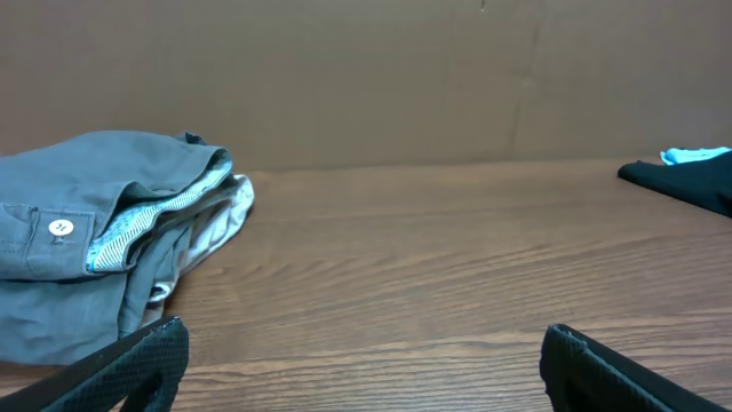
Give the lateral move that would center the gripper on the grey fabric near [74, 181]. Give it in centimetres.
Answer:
27.8 to the left
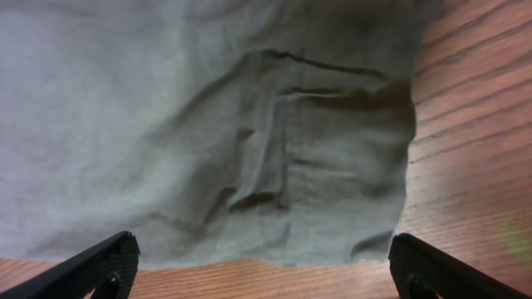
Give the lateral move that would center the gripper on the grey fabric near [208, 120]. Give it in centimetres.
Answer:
2.6 to the left
